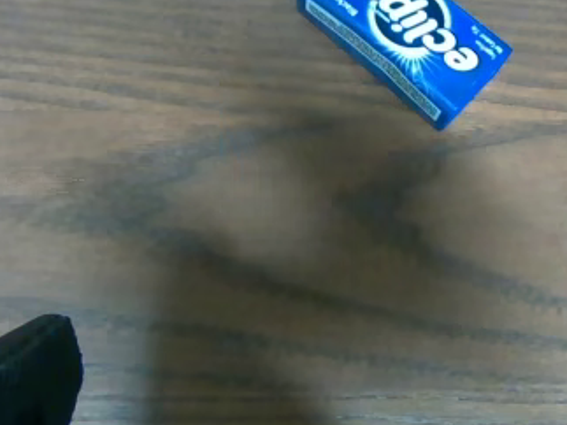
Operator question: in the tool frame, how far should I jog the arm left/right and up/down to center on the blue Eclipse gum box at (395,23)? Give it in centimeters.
2.2 cm right, then 2.1 cm up
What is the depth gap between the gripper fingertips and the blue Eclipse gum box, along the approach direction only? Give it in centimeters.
13.7 cm
